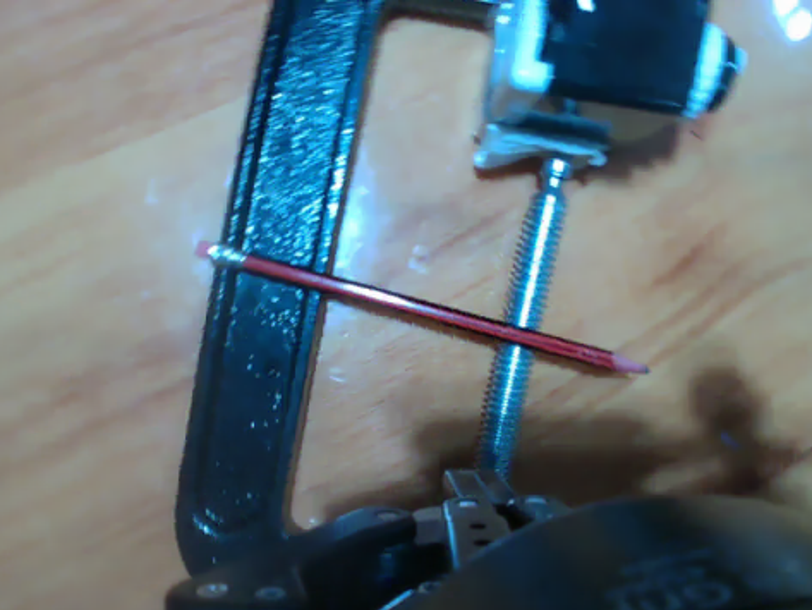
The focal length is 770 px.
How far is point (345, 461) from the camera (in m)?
0.323
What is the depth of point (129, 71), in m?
0.323
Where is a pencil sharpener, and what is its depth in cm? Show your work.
Location: (610, 67)
Opposite edges: (486, 85), (732, 85)
Size in the image = 732 - 486 = 246 px
Actual size ~ 7.8 cm
Distance from the camera = focal length * actual size / size in the image = 770 * 7.8 / 246 = 24.4 cm
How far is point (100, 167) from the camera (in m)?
0.323
